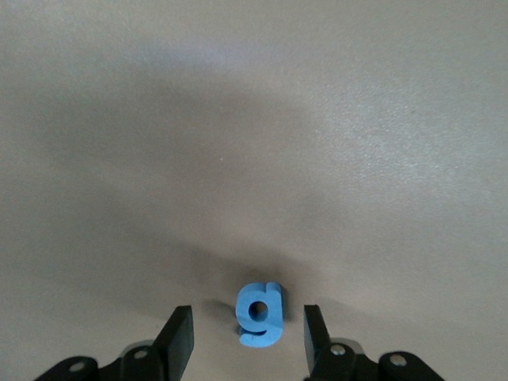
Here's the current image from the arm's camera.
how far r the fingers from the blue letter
0.009 m
